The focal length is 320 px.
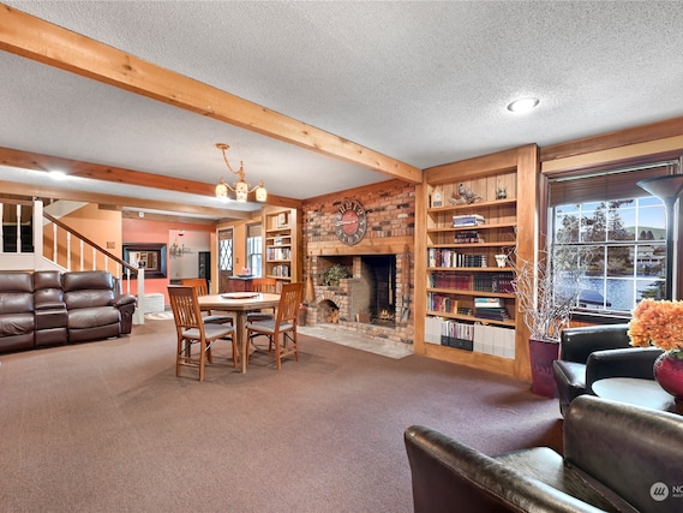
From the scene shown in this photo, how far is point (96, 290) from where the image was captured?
5.22 meters

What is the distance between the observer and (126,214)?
802cm

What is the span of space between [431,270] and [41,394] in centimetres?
411

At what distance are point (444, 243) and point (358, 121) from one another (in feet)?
6.93

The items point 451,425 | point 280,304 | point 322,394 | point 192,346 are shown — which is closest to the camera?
point 451,425

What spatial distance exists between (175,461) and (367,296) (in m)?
3.86

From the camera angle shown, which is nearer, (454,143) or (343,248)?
(454,143)

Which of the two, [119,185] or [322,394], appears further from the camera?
[119,185]

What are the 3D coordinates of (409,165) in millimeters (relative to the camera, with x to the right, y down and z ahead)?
(852, -1122, 3943)

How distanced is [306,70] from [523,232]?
8.47 feet

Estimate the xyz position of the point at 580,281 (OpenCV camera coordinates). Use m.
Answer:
(2.39, 0.25, 3.12)

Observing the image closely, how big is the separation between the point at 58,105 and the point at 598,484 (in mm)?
3948

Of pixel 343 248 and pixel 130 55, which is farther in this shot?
pixel 343 248

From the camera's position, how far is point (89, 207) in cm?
664

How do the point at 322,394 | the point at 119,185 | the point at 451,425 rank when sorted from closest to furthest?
the point at 451,425
the point at 322,394
the point at 119,185

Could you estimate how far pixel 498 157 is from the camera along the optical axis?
3421 millimetres

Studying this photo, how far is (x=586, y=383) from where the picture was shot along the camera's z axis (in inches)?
76.2

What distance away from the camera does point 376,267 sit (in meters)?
5.53

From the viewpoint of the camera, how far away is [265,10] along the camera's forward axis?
1.51 meters

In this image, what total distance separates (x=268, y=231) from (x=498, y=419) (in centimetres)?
583

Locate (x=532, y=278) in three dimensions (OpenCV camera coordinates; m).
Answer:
(1.94, 0.22, 3.20)

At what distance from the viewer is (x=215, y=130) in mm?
3026

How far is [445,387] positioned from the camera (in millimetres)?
3047
